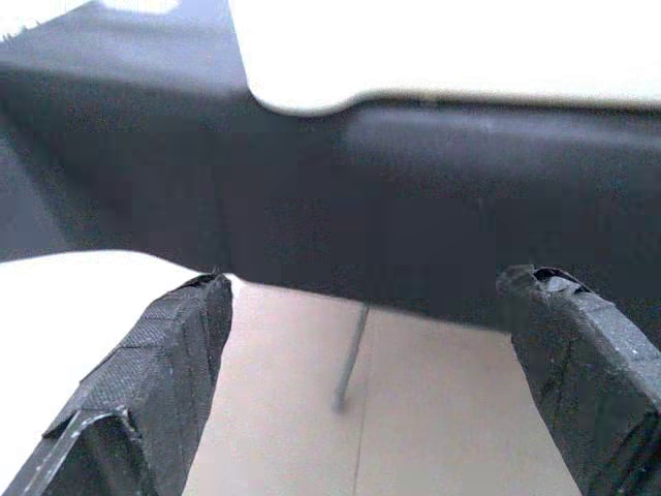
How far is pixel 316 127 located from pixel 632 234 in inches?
5.15

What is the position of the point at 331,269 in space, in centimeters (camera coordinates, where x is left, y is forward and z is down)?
(0.0, 20.8, 1.2)

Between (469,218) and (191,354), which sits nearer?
(191,354)

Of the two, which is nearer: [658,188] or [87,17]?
[658,188]

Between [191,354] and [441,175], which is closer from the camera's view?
[191,354]

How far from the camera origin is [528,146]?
0.157 m

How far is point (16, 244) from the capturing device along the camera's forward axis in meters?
0.251

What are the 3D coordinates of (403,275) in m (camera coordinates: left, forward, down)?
(-0.034, 0.197, 0.014)

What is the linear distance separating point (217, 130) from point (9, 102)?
0.116 metres

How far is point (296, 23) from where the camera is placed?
0.145 metres

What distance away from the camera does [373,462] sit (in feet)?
2.385

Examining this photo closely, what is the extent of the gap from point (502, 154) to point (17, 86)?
22.9cm

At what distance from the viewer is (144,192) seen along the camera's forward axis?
0.216 m

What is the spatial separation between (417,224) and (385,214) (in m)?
0.015

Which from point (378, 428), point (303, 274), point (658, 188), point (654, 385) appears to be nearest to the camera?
point (654, 385)

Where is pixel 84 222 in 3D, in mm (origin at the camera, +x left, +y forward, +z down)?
(145, 244, -13)

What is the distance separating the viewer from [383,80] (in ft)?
0.535

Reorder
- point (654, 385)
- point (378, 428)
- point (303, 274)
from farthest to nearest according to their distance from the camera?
point (378, 428)
point (303, 274)
point (654, 385)

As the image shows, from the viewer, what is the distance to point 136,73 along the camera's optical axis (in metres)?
0.196

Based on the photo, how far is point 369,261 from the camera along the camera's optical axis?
19.9 cm

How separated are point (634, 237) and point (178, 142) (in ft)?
0.644

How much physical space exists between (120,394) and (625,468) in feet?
0.250

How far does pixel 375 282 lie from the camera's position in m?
0.204
